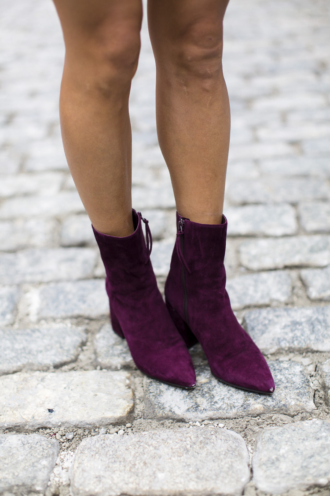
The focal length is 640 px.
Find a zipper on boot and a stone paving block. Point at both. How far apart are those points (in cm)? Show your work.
Zipper on boot: at (183, 271), depth ≈ 102.4 cm
Stone paving block: at (230, 396), depth ≈ 98.8 cm
Offset across the image ≈ 20.5 cm
Depth offset = 102.4 - 98.8 = 3.6 cm
Total distance = √(offset across the image² + depth offset²) = √(20.5² + 3.6²) = 20.8 cm
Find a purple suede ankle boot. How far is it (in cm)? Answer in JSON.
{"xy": [211, 307], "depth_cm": 101.9}
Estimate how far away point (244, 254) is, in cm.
131.4
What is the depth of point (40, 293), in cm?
124.0
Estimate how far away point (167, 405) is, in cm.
98.1
